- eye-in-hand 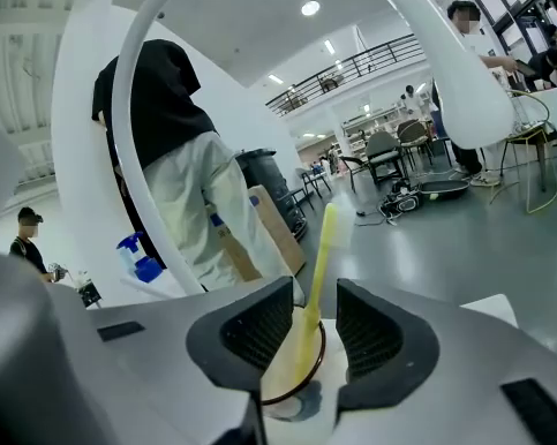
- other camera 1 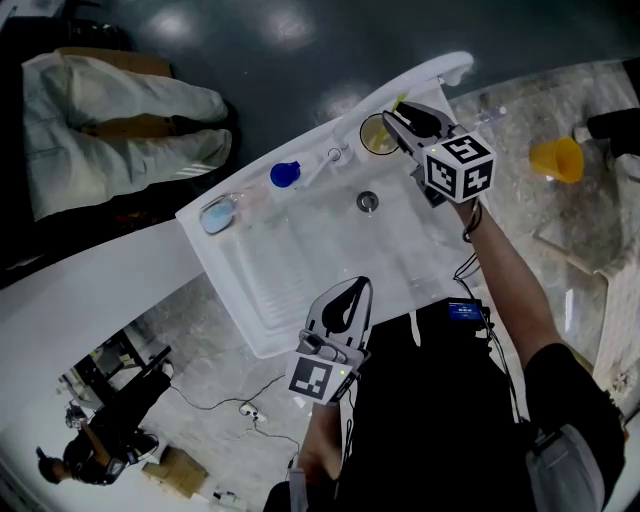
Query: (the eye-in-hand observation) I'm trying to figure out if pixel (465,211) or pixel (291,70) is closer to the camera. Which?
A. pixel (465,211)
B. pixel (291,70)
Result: A. pixel (465,211)
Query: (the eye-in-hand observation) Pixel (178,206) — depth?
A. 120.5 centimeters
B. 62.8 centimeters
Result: B. 62.8 centimeters
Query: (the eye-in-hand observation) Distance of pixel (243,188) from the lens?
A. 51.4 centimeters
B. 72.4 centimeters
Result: B. 72.4 centimeters
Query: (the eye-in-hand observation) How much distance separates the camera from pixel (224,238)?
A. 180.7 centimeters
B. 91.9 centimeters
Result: B. 91.9 centimeters
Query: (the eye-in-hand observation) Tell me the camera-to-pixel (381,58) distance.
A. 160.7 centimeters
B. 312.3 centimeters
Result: B. 312.3 centimeters
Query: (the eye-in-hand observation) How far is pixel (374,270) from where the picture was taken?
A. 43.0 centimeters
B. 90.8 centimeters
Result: B. 90.8 centimeters
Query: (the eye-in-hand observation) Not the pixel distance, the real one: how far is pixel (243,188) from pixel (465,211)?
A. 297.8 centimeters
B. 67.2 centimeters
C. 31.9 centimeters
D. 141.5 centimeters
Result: D. 141.5 centimeters
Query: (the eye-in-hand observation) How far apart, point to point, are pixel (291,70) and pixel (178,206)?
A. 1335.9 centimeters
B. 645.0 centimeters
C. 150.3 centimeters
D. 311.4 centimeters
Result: B. 645.0 centimeters
